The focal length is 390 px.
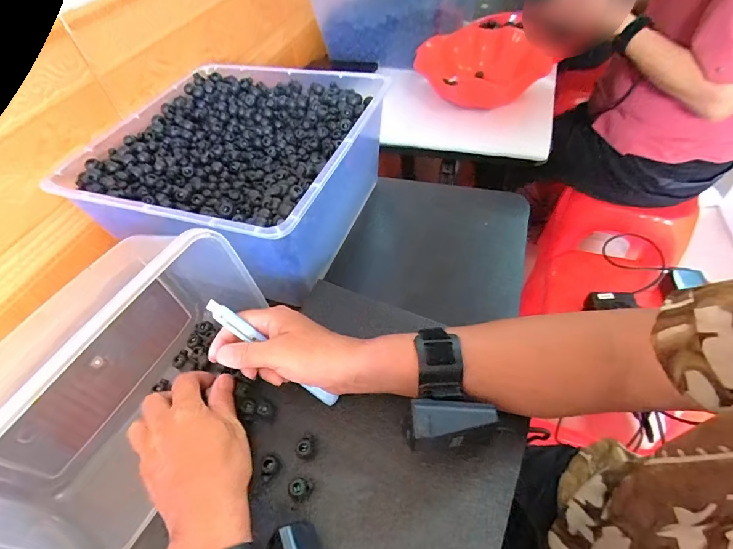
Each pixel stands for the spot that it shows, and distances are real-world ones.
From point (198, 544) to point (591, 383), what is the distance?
0.953 feet

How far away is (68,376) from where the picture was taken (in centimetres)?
32.6

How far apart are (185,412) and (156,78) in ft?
1.485

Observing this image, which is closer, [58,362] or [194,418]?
[58,362]

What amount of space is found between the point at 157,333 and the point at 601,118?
890 millimetres

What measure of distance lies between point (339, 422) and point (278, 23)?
82.5 cm

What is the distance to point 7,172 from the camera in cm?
38.6

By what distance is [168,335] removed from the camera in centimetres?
40.3

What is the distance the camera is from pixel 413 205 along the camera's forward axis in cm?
54.3

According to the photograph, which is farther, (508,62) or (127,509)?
(508,62)

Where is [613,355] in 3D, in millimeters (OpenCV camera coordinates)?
(186, 61, 294)

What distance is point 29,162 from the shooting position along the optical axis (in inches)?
15.77

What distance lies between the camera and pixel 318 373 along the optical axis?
12.39 inches

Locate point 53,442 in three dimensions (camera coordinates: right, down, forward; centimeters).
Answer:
(-25.8, 13.9, 32.2)

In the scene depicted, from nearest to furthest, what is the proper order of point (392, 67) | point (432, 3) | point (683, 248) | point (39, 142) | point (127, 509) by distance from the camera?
1. point (127, 509)
2. point (39, 142)
3. point (432, 3)
4. point (392, 67)
5. point (683, 248)

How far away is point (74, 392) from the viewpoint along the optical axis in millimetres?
330

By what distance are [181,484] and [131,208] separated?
24.6 centimetres

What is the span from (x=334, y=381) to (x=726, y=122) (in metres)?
0.836

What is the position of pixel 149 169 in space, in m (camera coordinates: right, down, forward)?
(-0.248, -0.120, 0.447)

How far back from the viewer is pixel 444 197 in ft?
1.752

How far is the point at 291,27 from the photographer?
0.827 meters

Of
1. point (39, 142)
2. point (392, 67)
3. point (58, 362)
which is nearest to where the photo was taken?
point (58, 362)
